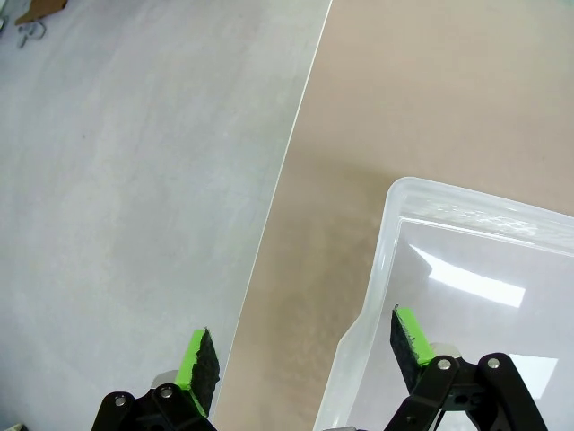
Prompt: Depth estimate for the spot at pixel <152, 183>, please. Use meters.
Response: roughly 1.014 m

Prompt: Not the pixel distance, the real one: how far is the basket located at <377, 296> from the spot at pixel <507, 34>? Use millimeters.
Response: roughly 239 mm

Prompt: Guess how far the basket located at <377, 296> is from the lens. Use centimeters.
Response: roughly 18.5 cm

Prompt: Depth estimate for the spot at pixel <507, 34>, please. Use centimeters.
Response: roughly 18.9 cm

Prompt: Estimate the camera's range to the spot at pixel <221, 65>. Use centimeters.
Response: roughly 99.9 cm

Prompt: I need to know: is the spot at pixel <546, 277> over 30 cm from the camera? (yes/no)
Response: no

